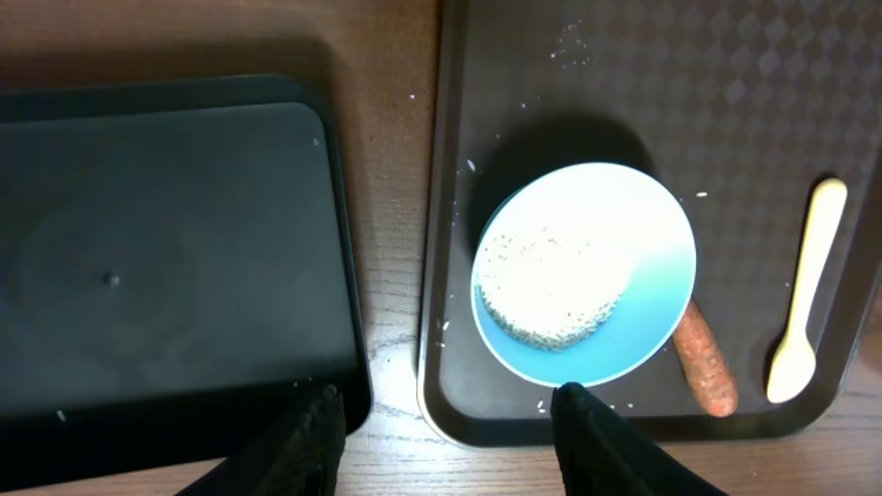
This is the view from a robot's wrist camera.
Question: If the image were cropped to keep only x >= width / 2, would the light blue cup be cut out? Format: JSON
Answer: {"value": "no"}

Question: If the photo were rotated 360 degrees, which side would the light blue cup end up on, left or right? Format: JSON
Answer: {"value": "right"}

